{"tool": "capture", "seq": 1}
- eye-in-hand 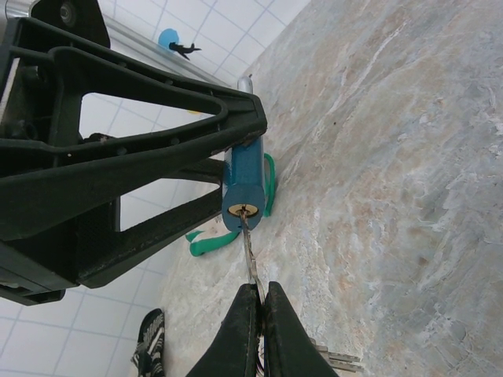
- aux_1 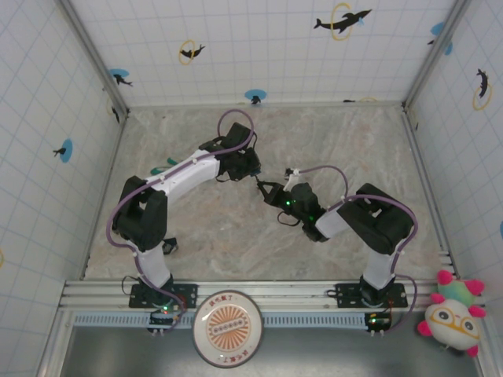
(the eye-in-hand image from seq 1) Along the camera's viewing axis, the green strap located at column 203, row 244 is 16.4 inches out.
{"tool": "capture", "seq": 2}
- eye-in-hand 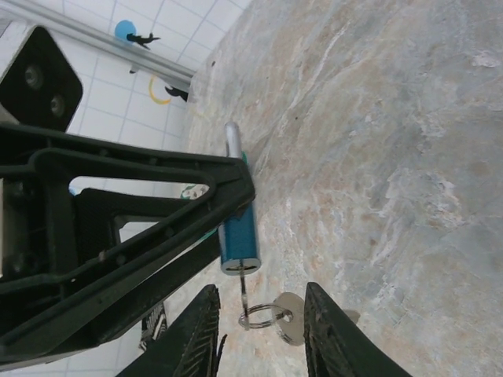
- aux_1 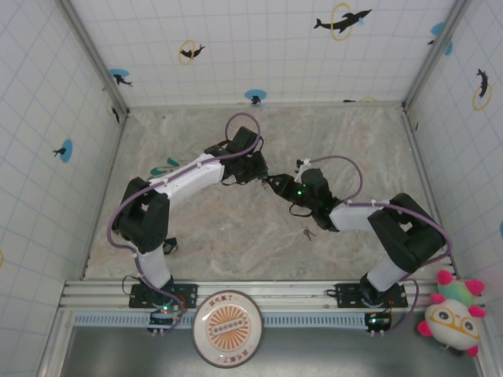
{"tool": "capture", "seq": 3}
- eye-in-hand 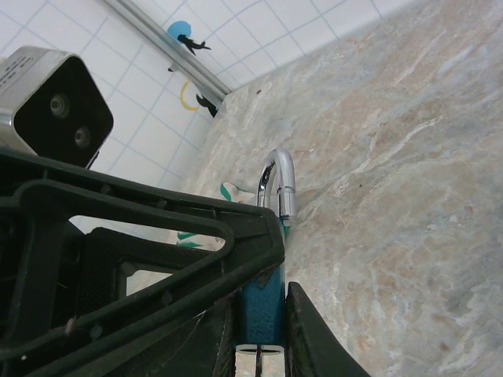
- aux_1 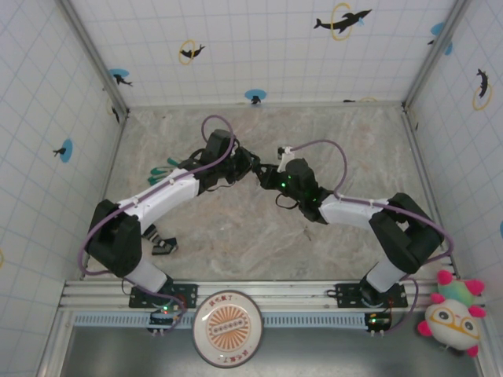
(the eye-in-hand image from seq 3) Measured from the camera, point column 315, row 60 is 19.9 inches away.
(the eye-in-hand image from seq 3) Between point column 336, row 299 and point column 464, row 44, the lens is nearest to point column 336, row 299.
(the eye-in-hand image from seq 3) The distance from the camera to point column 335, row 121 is 15.1 inches.
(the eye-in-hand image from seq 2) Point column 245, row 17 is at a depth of 19.8 inches.
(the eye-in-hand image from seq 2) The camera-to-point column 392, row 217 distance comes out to 7.3 inches.
